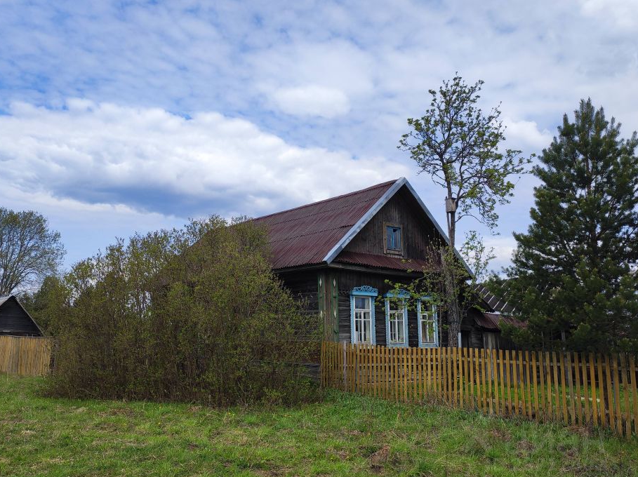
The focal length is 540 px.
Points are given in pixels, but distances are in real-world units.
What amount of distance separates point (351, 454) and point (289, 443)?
0.99 m

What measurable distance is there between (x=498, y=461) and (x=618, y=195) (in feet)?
28.0

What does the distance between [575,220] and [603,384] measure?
17.2 ft

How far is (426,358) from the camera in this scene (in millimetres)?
11955

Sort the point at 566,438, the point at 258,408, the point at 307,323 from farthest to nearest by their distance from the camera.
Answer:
the point at 307,323 > the point at 258,408 > the point at 566,438

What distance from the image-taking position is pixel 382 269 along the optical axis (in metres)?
17.1

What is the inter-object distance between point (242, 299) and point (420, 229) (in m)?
9.94

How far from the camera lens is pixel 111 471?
20.1ft

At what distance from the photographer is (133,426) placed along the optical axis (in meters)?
8.92

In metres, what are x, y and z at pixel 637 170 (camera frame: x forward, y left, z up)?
(13.12, -7.55, 1.61)

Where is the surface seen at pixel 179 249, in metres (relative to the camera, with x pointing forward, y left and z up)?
(13.17, 3.44, -0.27)

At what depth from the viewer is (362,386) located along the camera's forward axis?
12.9 meters

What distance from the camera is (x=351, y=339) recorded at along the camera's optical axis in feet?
54.3

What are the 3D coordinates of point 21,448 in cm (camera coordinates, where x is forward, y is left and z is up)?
(709, 395, -279)

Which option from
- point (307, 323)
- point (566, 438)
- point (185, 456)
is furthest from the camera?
point (307, 323)

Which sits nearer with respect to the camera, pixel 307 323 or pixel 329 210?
pixel 307 323

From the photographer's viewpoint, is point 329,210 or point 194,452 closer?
point 194,452

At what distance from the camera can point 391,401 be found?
39.8 ft

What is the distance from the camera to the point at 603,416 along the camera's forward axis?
9.17m

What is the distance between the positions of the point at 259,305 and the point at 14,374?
45.1ft

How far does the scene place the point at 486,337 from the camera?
86.2ft

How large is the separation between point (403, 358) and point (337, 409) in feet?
6.71

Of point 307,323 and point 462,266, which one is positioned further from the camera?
point 462,266
